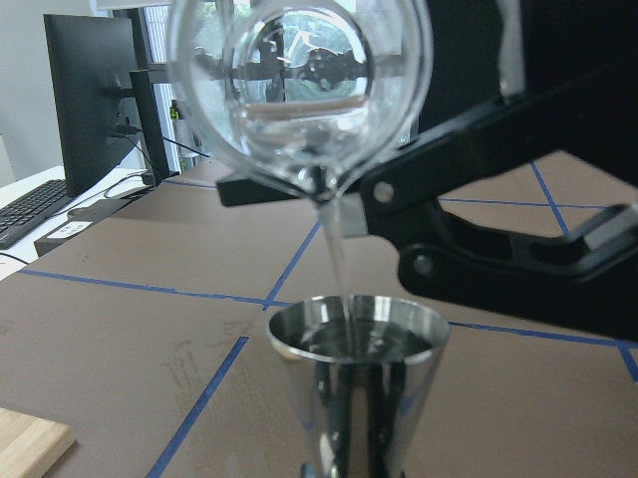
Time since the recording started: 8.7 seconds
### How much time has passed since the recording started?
8.7 seconds

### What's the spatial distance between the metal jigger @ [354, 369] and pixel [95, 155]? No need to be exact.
About 936 mm.

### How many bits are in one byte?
Eight bits

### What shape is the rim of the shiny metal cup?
Round

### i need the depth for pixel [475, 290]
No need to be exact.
About 122 mm.

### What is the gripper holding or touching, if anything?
It appears to be holding a clear, see-through container.

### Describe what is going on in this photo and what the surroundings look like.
A black gripper is by a clear container, and a thin stream of liquid is running down into a shiny metal cup. The cup stands over a brown surface marked with lines of blue tape. A black monitor and keyboard are on the left, with a window behind.

